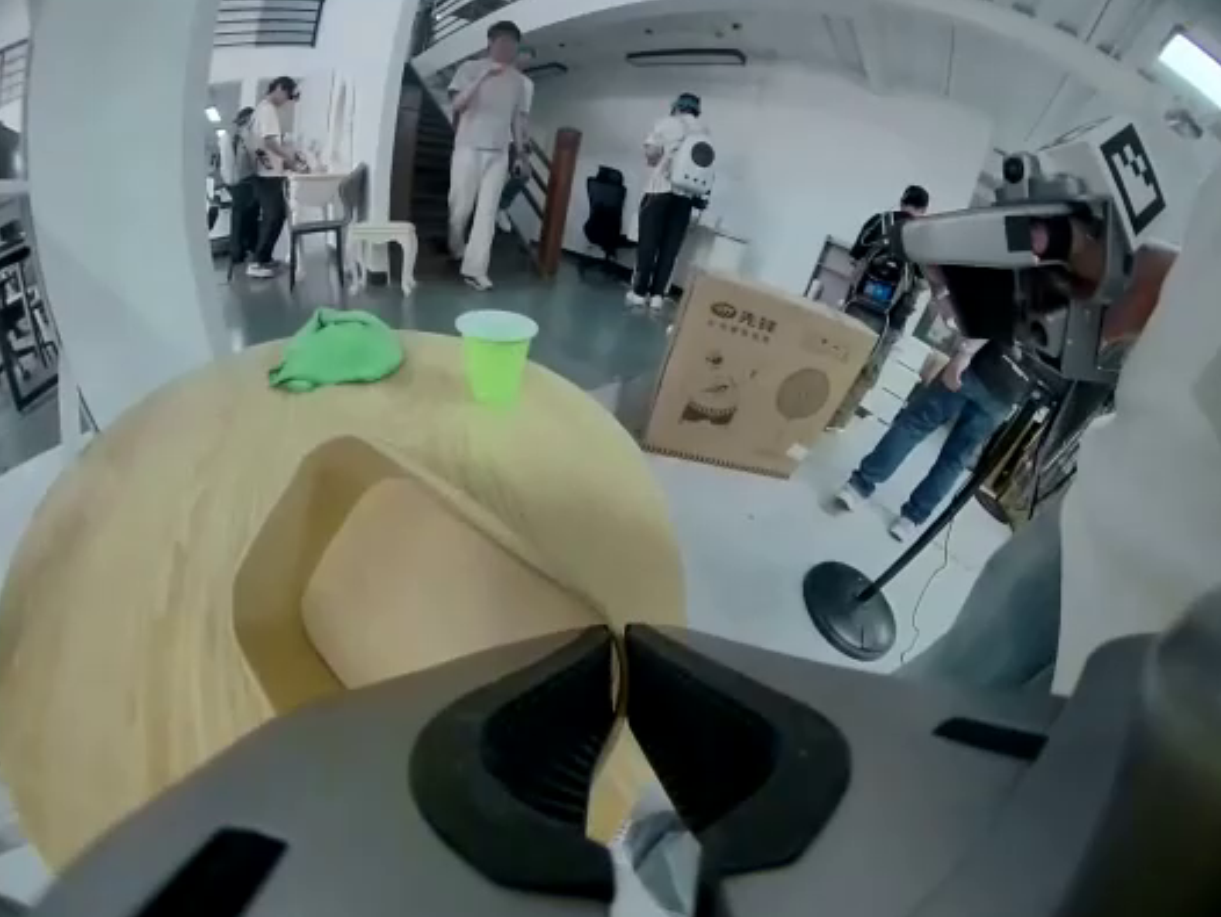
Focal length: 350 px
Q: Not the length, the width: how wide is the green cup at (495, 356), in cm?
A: 6.1 centimetres
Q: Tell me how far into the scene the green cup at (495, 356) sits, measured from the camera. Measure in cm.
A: 30.6 centimetres
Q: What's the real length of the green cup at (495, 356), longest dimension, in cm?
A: 9.5 centimetres
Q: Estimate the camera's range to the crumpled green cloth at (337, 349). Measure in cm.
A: 32.2 centimetres
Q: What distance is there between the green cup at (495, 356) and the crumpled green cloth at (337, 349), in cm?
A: 19.7 centimetres
